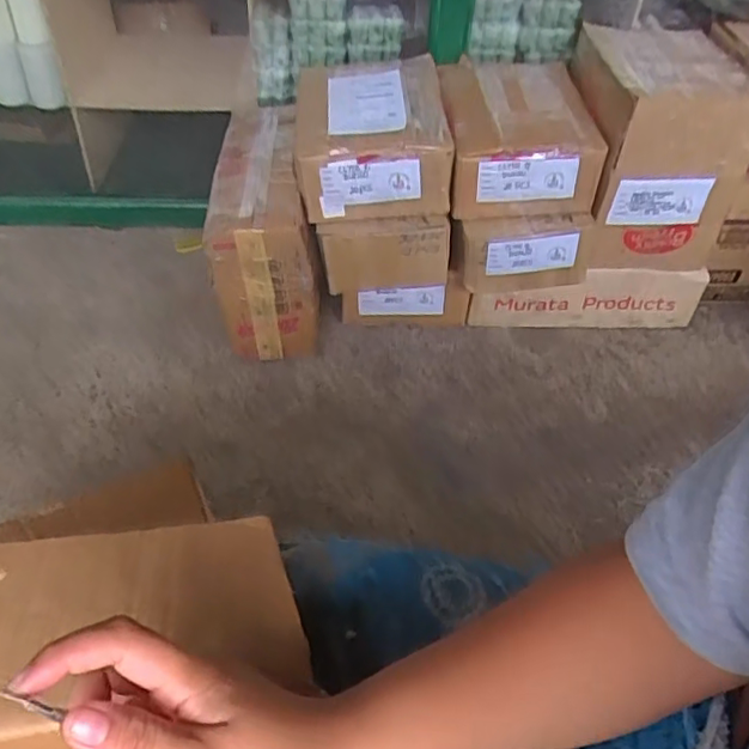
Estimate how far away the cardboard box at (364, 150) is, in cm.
126.8
